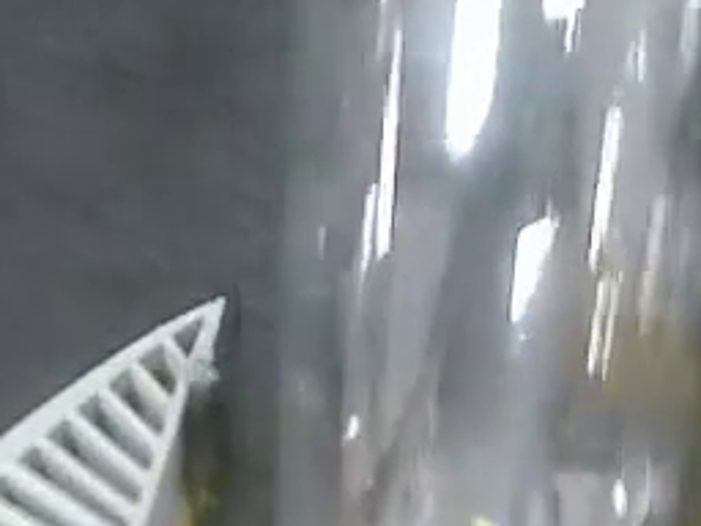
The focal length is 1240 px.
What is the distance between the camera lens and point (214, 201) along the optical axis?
0.14 m

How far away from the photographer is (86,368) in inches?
6.03

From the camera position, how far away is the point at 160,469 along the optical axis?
4.22 inches

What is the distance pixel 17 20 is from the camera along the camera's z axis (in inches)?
5.48

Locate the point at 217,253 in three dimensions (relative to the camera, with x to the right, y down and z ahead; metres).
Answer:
(-0.016, -0.001, 0.147)

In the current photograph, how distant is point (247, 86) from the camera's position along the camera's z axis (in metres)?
0.14

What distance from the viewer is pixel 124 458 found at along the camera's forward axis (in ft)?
0.35

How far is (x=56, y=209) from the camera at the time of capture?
14.6 centimetres

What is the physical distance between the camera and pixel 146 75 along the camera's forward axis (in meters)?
0.14

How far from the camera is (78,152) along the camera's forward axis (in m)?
0.14
